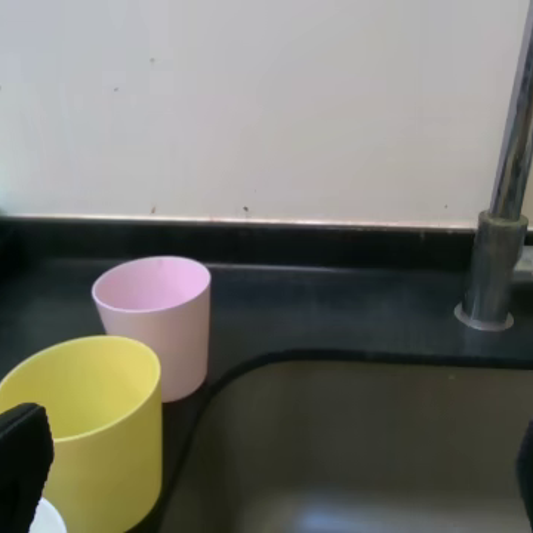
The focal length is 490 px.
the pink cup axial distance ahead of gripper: 16.9 cm
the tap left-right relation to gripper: right
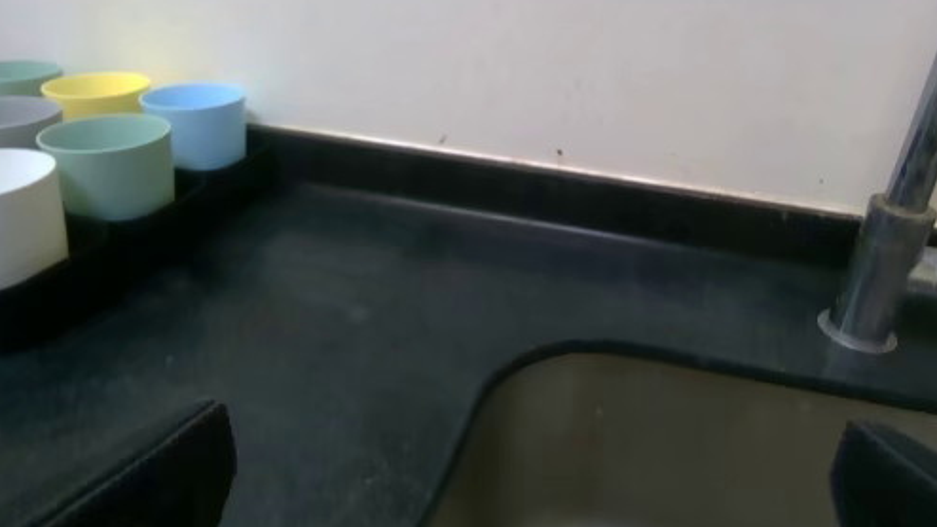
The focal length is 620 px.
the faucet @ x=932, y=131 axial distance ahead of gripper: 25.5 cm
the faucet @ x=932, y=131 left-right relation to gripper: right
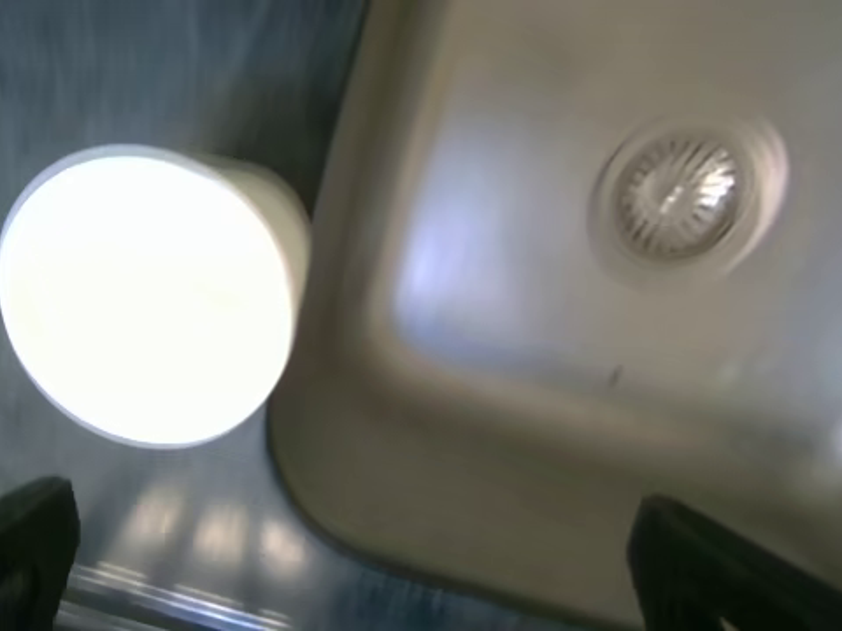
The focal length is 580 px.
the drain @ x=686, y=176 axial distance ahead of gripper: 13.5 cm
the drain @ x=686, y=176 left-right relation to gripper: right
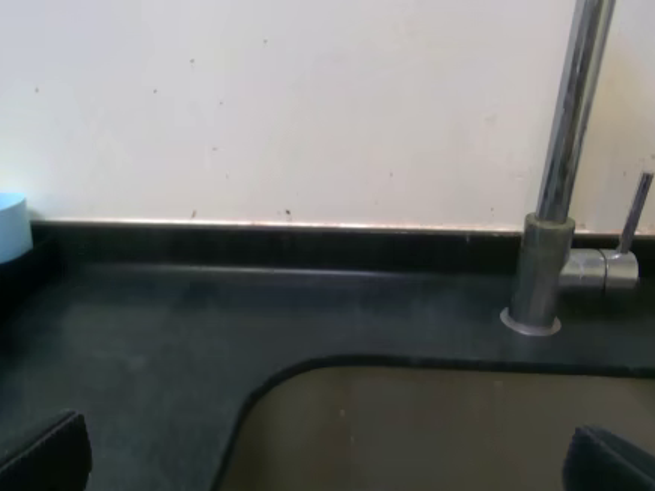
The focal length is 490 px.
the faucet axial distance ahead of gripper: 27.7 cm
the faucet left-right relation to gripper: right
